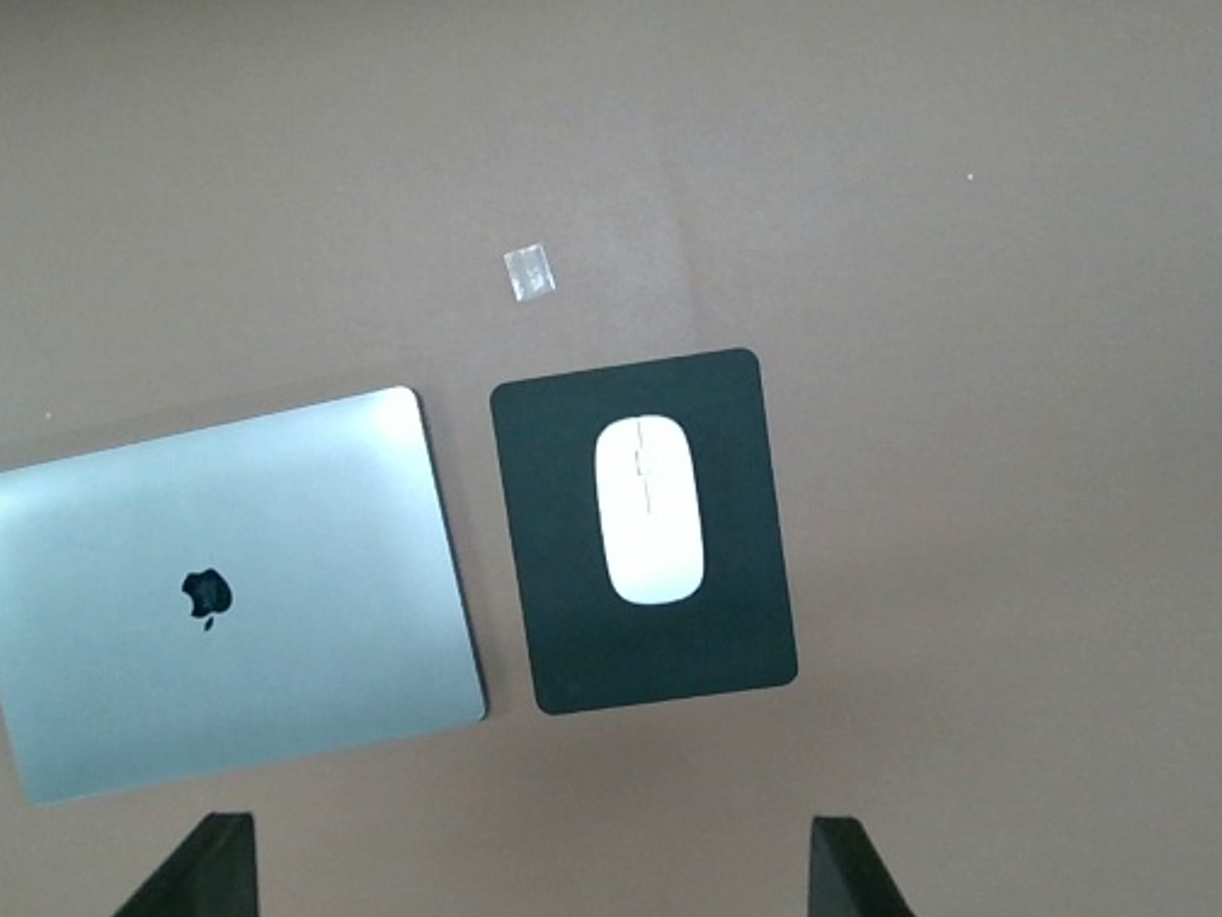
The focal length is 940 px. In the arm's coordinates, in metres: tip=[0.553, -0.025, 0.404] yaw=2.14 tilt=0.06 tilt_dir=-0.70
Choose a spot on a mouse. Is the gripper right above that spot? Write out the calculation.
Mouse: pixel (648, 498)
Where the gripper would land: (617, 514)
Gap right in the picture ≈ 0.018 m
Gap up in the picture ≈ 0.010 m
Picture right, in the arm's axes = (cos(yaw), sin(yaw)) = (cos(2.14), sin(2.14)) = (-0.539, 0.842)
Picture up, in the arm's axes = (-sin(yaw), cos(yaw)) = (-0.842, -0.539)
Move = gap right × picture right + gap up × picture up = 0.018 × (-0.539, 0.842) + 0.010 × (-0.842, -0.539) = (-0.018, 0.010) m
Goal = tip + move = (0.553, -0.025) + (-0.018, 0.010) = (0.535, -0.015) m
Length of the move = √((-0.018)² + 0.010²) = 0.021 m
Lined up (within 0.02 m)? 0.021 ≥ 0.02, so no
